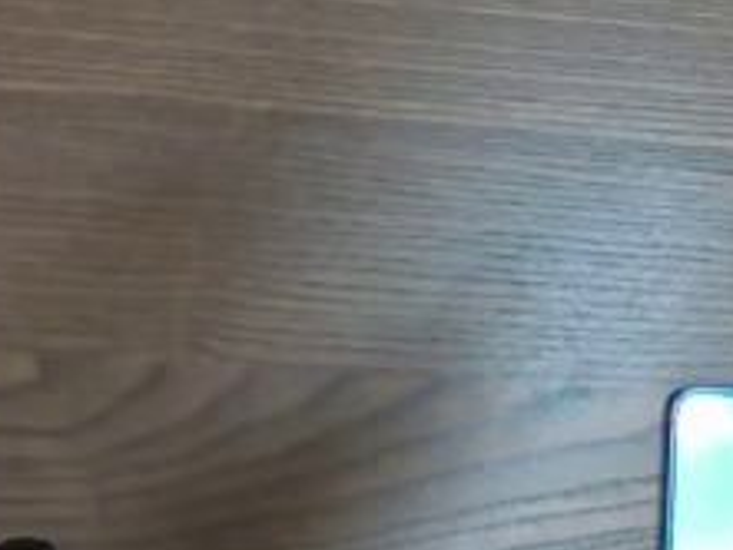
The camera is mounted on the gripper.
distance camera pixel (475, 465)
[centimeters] 38.3
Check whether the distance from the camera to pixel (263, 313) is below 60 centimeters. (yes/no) Yes.
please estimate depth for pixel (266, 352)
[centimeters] 38.7
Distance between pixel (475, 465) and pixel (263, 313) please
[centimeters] 9.1
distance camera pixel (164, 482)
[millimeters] 385
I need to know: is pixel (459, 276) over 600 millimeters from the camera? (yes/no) No.
